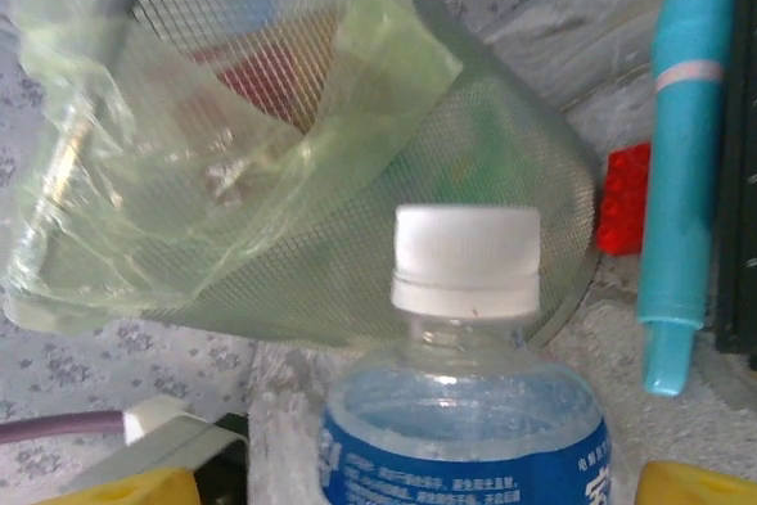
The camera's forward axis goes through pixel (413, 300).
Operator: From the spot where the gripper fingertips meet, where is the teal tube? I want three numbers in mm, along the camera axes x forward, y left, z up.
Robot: (173, -148, 173)
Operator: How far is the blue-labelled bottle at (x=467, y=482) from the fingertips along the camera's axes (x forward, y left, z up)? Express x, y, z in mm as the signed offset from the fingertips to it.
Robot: (-9, -8, 5)
